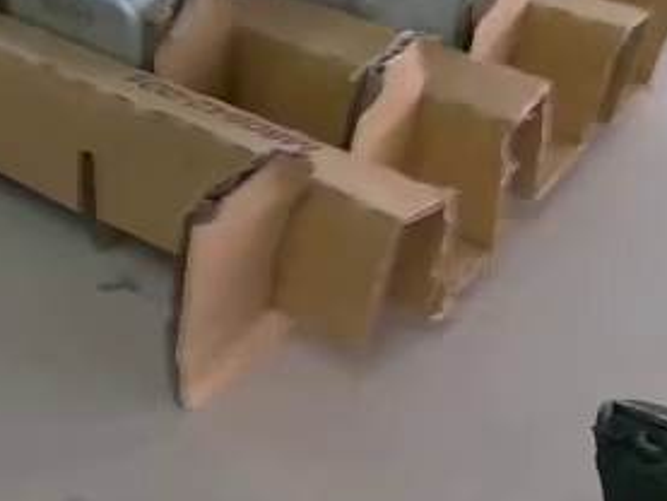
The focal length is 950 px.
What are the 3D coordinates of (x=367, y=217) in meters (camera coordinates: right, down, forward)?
(0.005, -0.005, 0.171)

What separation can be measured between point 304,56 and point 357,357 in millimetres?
66

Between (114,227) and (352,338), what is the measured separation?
0.201 feet

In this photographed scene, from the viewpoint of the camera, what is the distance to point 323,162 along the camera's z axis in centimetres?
17.7

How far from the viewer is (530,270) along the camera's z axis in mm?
222

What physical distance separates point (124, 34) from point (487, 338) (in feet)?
0.324

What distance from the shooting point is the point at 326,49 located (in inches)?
8.38

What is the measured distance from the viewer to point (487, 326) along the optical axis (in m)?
0.205

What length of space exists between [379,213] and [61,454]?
0.071 metres

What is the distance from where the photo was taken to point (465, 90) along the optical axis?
209 mm

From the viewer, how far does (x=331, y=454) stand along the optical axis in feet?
0.567

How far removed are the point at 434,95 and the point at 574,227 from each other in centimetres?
5.4

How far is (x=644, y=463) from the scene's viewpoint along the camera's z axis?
9.3 centimetres

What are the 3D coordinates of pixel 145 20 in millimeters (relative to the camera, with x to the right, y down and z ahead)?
(-40, -48, 203)

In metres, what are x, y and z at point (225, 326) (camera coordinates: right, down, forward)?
(-0.020, 0.014, 0.179)

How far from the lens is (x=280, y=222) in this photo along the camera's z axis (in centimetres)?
17.6

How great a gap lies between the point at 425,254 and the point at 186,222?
2.03 inches

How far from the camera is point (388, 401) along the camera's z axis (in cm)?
18.5
